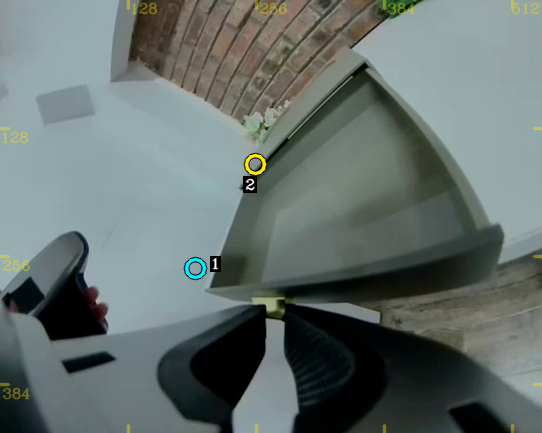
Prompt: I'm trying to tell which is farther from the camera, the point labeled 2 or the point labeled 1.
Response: the point labeled 1

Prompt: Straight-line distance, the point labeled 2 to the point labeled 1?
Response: 44.8 cm

